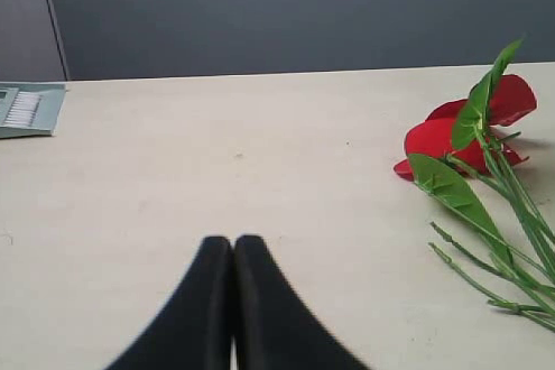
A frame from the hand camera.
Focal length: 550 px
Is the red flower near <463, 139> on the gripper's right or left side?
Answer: right
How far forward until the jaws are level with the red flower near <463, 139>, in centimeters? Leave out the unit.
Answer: 31.1
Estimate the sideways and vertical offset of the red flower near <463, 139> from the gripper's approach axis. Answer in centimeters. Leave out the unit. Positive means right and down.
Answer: (18.8, 9.0)
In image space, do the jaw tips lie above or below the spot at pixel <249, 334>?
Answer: above
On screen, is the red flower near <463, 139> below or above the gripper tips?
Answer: above
